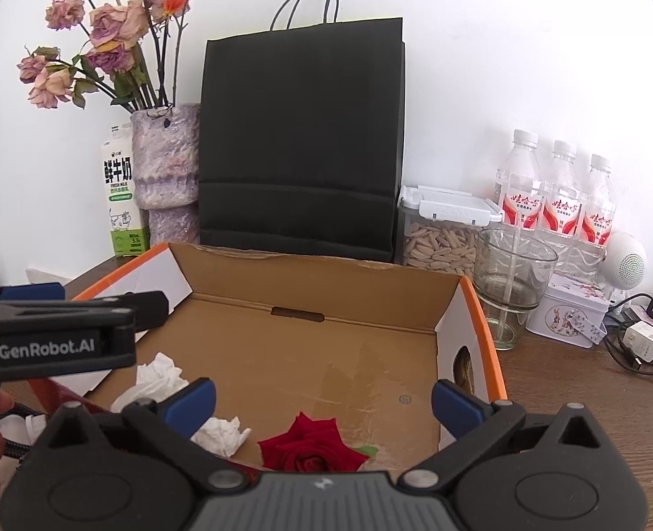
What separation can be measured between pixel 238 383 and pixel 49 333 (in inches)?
7.66

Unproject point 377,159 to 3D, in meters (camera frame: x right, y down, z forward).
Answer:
(0.052, -0.110, 0.330)

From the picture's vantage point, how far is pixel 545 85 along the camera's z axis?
12.97 inches

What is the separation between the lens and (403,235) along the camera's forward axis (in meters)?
0.38

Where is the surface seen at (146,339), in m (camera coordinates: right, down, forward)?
(-0.184, 0.071, 0.297)

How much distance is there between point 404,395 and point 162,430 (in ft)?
0.71

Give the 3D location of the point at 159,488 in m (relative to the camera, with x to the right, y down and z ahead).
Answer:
(-0.031, 0.039, 0.044)

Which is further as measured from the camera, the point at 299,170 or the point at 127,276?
the point at 299,170

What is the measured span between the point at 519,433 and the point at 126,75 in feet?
1.72

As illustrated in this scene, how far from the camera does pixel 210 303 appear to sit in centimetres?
36.4

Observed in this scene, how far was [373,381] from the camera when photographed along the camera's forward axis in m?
0.26

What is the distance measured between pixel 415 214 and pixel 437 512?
32.0 cm

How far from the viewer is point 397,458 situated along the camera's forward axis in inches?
7.57

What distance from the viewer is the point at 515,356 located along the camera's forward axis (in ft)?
0.96

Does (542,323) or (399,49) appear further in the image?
(542,323)

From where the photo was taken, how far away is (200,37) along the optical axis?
42.3cm

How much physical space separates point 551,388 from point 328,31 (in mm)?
426

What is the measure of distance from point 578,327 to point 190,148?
21.17 inches

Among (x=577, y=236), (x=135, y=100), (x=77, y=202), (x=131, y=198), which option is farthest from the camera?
(x=77, y=202)

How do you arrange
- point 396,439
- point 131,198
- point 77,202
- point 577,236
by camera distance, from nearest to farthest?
point 396,439
point 577,236
point 131,198
point 77,202

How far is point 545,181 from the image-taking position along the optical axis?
34.8cm

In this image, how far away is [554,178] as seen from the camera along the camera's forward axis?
0.34 metres

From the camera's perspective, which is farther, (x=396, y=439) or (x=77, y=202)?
(x=77, y=202)
